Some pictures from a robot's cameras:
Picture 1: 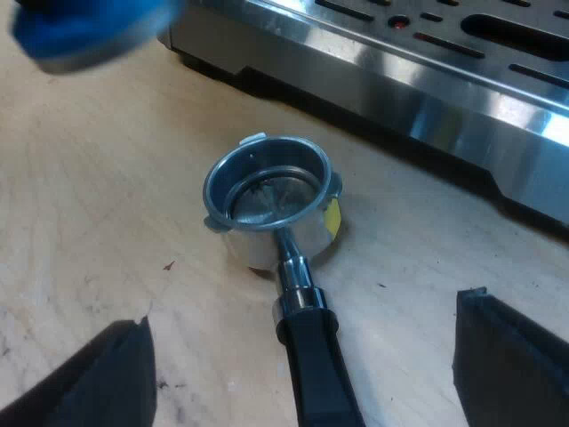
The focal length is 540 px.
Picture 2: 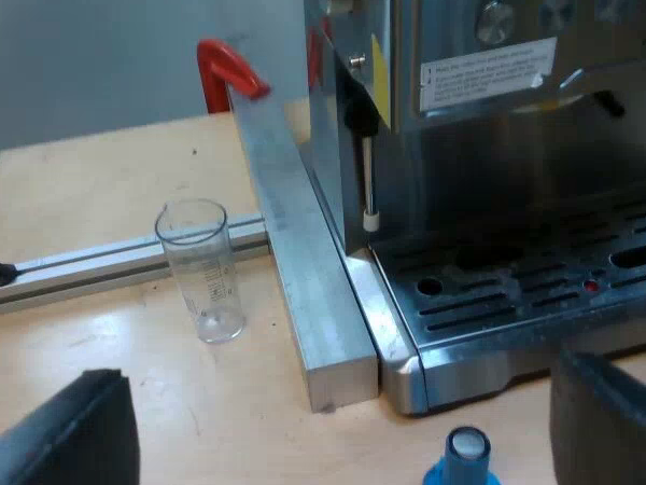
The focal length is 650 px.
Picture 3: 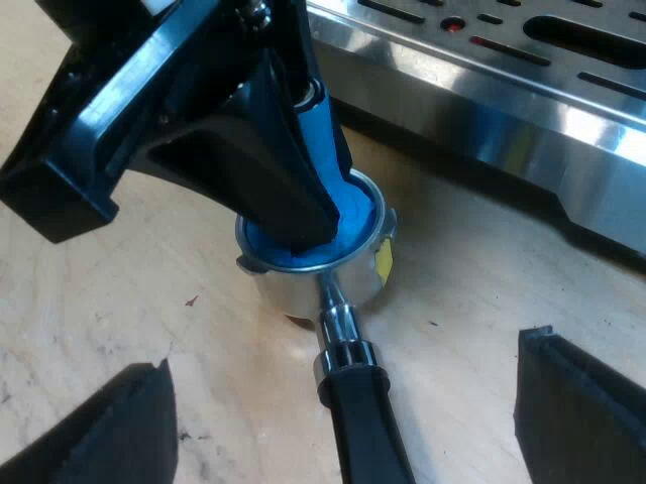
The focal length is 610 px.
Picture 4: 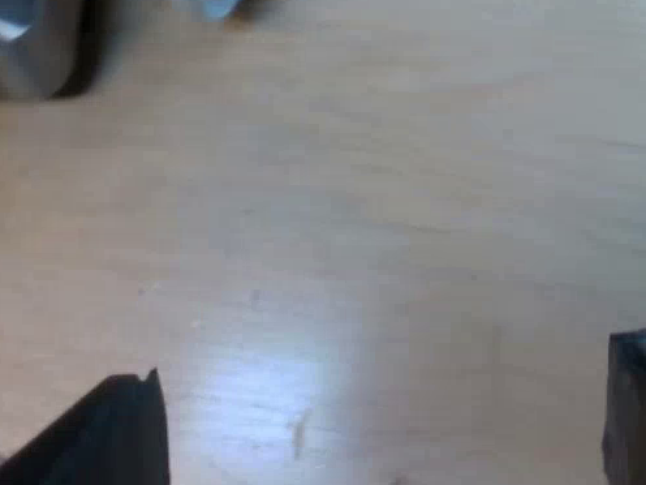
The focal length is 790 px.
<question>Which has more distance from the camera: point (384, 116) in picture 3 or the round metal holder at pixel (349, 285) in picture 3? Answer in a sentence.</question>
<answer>Looking at the round metal holder at pixel (349, 285) in picture 3 and point (384, 116) in picture 3, the one further back is point (384, 116) in picture 3.</answer>
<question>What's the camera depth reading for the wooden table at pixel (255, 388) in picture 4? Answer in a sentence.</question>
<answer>The depth of the wooden table at pixel (255, 388) in picture 4 is 32.4 centimeters.</answer>
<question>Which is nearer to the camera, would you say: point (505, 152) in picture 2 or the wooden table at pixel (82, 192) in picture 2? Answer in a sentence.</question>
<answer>In the depth comparison of point (505, 152) in picture 2 and the wooden table at pixel (82, 192) in picture 2, the closer one is point (505, 152) in picture 2.</answer>
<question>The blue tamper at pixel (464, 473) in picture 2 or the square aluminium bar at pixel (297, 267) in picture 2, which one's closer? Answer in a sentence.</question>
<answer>Depth-wise, of the square aluminium bar at pixel (297, 267) in picture 2 and the blue tamper at pixel (464, 473) in picture 2, the nearer is the blue tamper.</answer>
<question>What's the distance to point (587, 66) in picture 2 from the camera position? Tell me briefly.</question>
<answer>The scene depth at point (587, 66) in picture 2 is 33.3 centimeters.</answer>
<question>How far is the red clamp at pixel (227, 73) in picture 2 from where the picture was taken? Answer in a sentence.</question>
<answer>The z-distance from the camera to the red clamp at pixel (227, 73) in picture 2 is 75.4 centimeters.</answer>
